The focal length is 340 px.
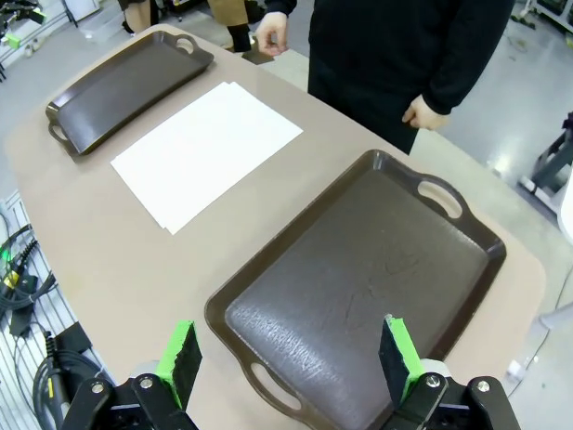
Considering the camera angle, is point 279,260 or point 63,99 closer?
point 279,260

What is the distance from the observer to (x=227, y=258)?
44.8cm

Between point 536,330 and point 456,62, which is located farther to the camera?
point 536,330

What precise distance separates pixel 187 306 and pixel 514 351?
45.2 centimetres

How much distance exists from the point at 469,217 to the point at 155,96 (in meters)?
0.595

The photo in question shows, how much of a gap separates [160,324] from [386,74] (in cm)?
59.1

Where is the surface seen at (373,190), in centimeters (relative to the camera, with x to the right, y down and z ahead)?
(12.8, -3.6, 48.5)

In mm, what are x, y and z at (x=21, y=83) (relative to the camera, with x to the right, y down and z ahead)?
(-2318, -1193, 2152)

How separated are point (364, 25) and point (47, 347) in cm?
79.9

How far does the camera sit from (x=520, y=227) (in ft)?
4.281

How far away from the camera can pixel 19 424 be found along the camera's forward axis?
0.383 meters

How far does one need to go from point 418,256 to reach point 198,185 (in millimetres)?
340

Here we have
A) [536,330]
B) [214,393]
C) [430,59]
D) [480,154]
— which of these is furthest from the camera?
[480,154]

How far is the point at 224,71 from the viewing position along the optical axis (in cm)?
63.8

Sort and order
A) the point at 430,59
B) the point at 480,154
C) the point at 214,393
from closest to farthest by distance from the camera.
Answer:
the point at 214,393 → the point at 430,59 → the point at 480,154

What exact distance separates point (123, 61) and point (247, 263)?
600 mm

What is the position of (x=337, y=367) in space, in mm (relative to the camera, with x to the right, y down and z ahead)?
(62, 183, 377)

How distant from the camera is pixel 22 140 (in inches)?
24.65

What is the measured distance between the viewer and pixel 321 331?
15.73 inches

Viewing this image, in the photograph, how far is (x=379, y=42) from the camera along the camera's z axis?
561mm

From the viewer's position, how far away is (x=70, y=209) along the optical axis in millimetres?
507

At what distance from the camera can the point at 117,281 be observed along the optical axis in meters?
0.439
